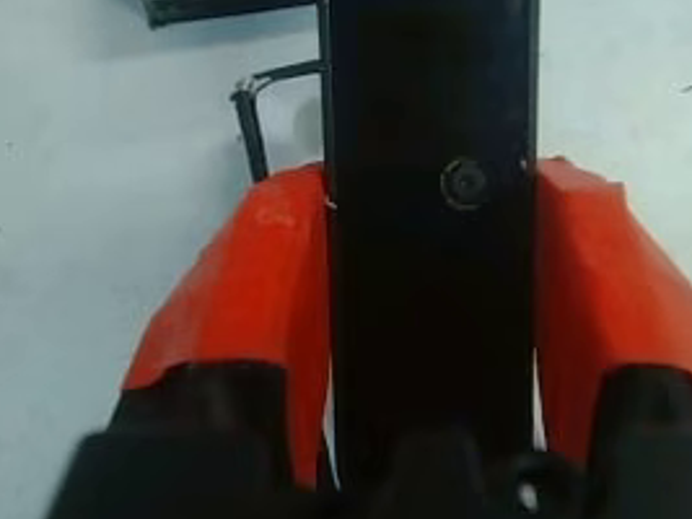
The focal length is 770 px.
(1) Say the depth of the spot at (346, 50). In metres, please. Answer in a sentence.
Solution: I'd estimate 0.106 metres.
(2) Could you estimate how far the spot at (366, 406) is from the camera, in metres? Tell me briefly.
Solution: 0.117 metres or so.
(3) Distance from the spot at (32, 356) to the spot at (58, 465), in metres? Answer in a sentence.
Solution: The distance is about 0.022 metres.
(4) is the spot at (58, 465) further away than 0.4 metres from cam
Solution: No.
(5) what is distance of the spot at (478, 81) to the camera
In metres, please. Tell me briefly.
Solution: Somewhere near 0.105 metres.
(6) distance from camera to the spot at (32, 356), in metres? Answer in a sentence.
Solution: It's roughly 0.163 metres from the lens.
